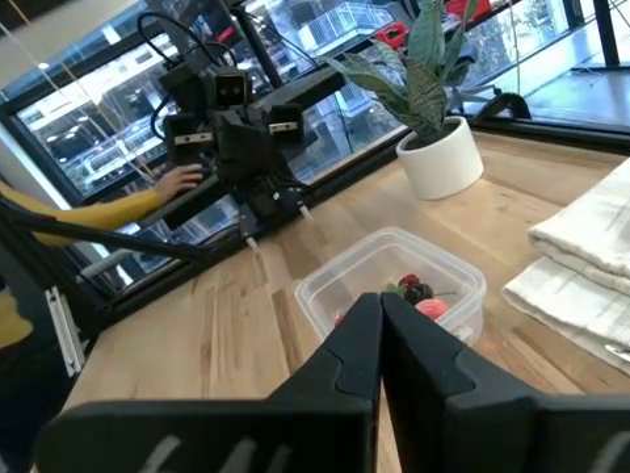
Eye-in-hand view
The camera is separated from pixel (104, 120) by 3338 mm.
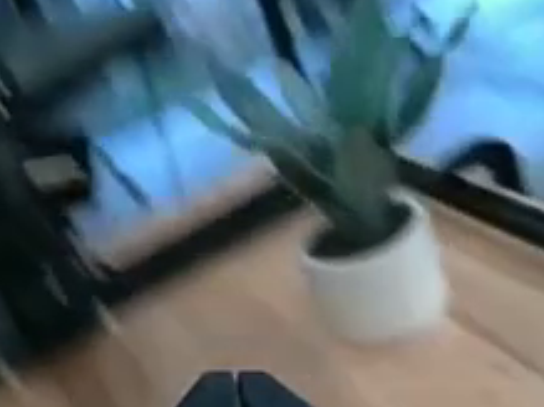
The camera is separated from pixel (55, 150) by 583 mm.
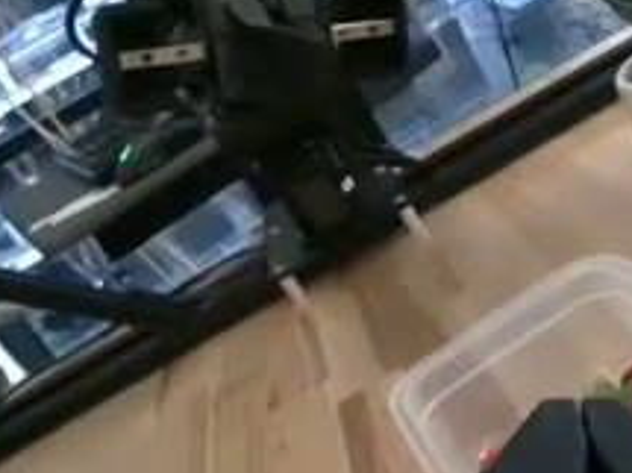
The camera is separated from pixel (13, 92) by 3601 mm.
